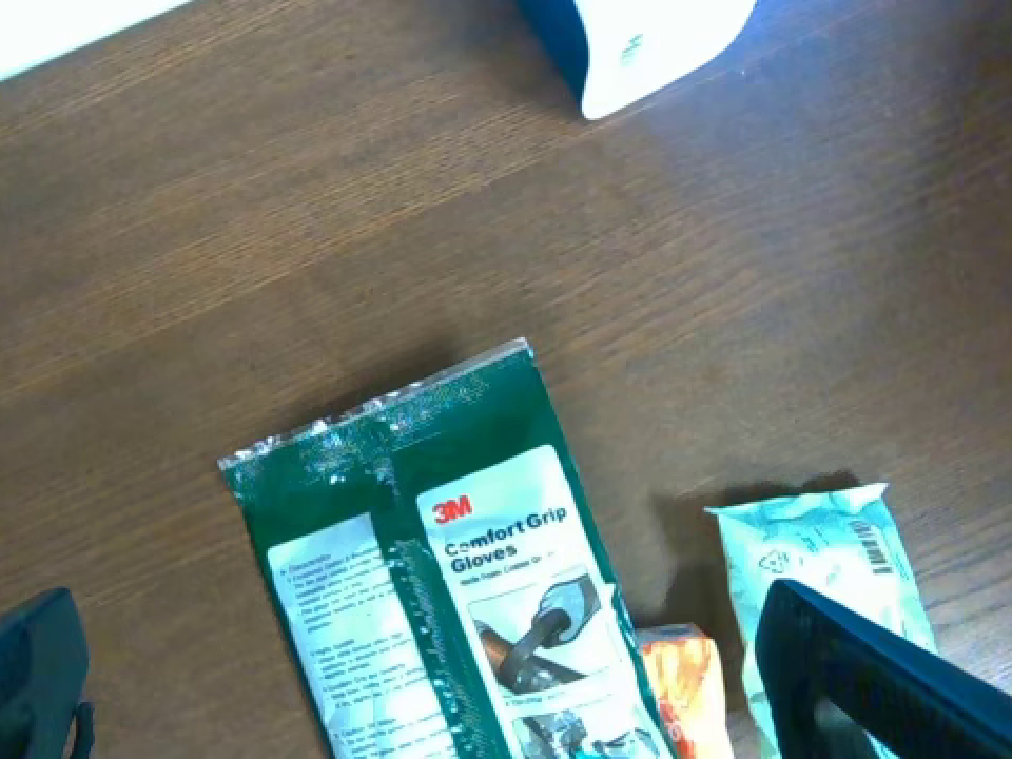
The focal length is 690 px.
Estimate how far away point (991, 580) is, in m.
0.298
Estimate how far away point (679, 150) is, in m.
0.326
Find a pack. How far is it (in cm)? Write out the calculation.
Pixel: (435, 566)
Edge pixels: (298, 659), (602, 545)
Size in pixels = sqrt((602 - 298)^2 + (659 - 545)^2) = 325 px
Actual size: about 13.2 cm
Distance = focal length * actual size / size in pixels = 690 * 13.2 / 325 = 28.0 cm
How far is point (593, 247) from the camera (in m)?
0.319
